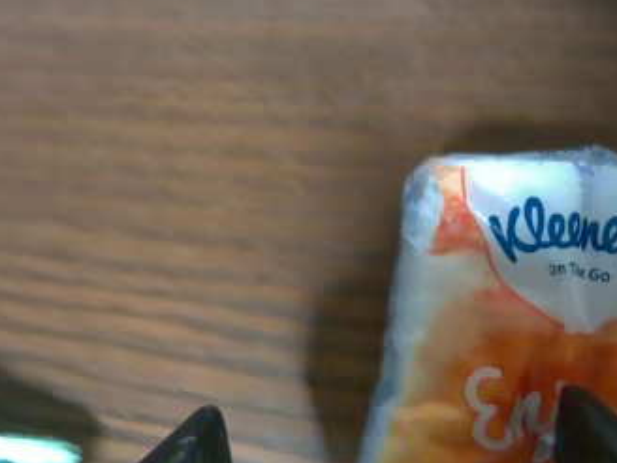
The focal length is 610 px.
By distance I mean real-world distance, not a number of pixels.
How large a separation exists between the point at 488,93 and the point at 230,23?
6.0 centimetres

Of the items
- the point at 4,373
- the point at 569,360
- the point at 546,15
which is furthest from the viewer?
the point at 4,373

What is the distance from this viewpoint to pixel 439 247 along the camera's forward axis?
0.300ft

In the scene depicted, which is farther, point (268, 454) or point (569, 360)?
point (268, 454)

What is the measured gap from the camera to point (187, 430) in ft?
0.289

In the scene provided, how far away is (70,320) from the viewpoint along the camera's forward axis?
139 mm

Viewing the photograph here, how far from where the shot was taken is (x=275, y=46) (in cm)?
13.7

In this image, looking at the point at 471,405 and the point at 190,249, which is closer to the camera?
the point at 471,405

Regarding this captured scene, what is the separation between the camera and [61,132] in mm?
148

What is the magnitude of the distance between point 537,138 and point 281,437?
0.078 meters

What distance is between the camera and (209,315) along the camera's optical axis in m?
0.131

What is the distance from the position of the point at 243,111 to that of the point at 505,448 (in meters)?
0.087

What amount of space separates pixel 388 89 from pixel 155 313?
6.9 centimetres

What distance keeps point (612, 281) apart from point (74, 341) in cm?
11.0

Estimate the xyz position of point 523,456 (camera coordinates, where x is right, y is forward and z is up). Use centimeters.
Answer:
(3.3, 9.0, -3.4)

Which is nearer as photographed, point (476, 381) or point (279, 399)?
point (476, 381)

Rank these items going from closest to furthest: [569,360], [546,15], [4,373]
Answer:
[569,360] < [546,15] < [4,373]

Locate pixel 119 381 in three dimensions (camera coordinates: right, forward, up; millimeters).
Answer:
(-39, 134, -32)

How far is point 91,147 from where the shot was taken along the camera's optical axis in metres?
0.145

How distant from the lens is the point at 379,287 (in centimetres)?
12.1

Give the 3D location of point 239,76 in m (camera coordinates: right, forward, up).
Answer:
(-0.015, 0.138, 0.034)

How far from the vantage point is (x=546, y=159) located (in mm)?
90

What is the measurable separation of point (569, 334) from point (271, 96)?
80 millimetres
